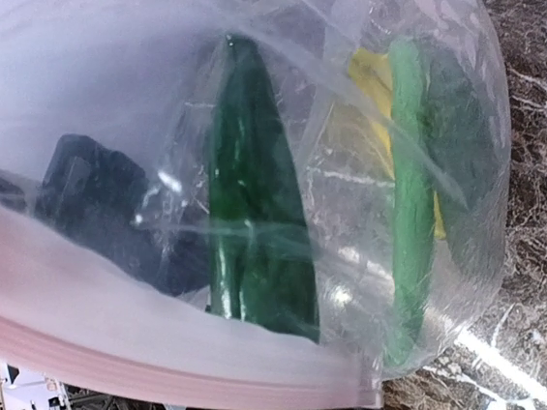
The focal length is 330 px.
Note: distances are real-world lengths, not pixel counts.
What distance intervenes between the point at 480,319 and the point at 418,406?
11.6 centimetres

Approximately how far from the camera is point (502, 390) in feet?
0.715

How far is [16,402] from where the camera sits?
2.158m

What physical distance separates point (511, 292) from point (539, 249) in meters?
0.044

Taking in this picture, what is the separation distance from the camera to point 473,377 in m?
0.240

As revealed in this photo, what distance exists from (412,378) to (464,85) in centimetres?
28.2

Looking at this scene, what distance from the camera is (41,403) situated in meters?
2.334

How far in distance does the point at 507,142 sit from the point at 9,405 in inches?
151.53

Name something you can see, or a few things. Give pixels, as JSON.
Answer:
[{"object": "zip-top bag", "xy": [114, 93]}, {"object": "cucumber", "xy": [255, 218]}]

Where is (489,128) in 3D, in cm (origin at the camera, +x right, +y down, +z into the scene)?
(18.2, -6.5, 23.5)

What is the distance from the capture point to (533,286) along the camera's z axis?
21.1 cm

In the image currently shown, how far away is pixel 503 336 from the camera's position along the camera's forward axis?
226 millimetres

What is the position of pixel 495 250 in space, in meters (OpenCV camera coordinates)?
(0.185, 0.038, 0.233)

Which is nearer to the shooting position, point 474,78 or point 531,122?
point 531,122

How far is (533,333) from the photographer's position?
206mm

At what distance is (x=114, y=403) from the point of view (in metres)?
2.841
